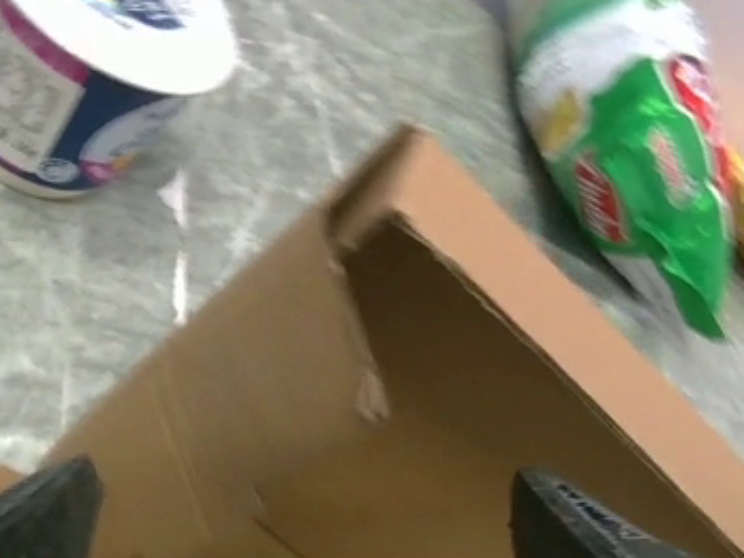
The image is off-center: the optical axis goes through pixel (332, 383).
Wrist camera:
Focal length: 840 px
Q: State the position of the single yogurt cup relative to the fingertips of the gripper as x, y, z values in inches, with the camera axes being x right, y down, z forward.
A: (-2.2, -3.9, 2.0)
